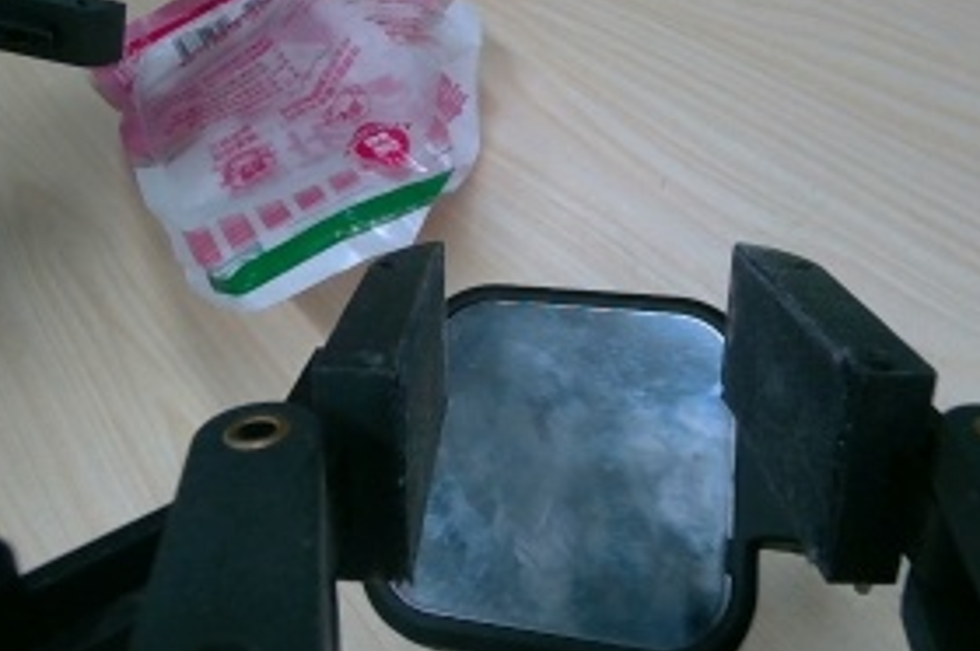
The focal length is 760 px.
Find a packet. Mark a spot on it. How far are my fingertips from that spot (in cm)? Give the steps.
Where the fingertips would meet: at (583, 299), depth ≈ 11.2 cm
Packet: at (292, 89), depth ≈ 31.2 cm
Ahead = object depth - fingertip depth = 31.2 - 11.2 = 20.0 cm
Right of the fingertips ≈ -10.4 cm
Down from the fingertips ≈ -7.5 cm
Straight-line distance = √(ahead² + right² + down²) = √(20.0² + (-10.4)² + (-7.5)²) = 23.8 cm
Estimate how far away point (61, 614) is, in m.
0.061
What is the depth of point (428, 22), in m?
0.307
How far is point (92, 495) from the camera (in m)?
0.256
